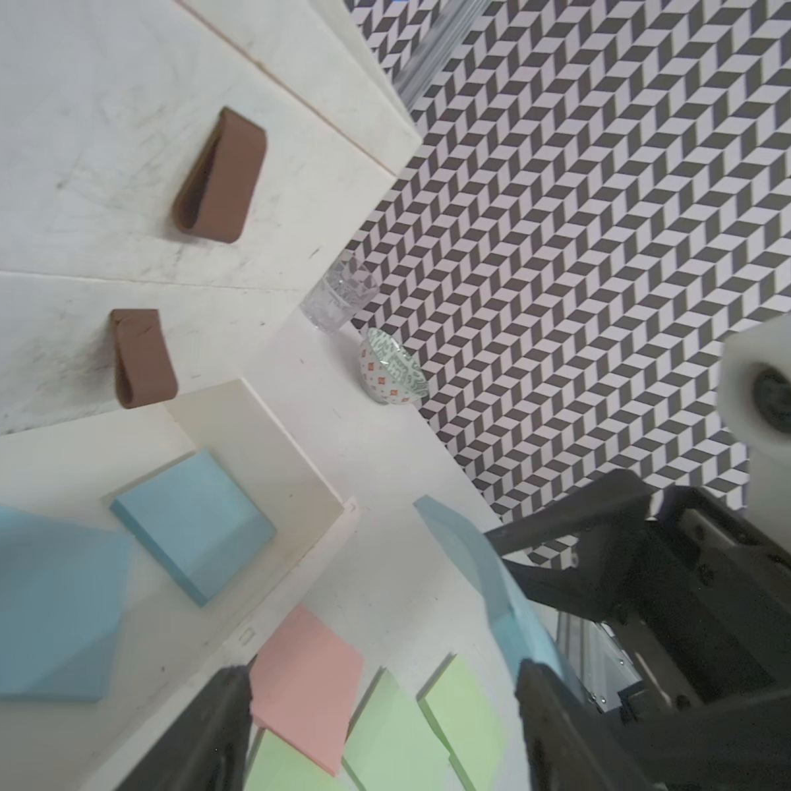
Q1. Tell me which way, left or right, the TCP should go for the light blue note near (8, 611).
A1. From what I can see, left.

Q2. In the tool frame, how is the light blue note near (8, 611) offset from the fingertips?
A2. Move 16.4 cm to the left, 7.4 cm down and 8.1 cm forward.

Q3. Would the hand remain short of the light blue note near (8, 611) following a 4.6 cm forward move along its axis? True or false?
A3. True.

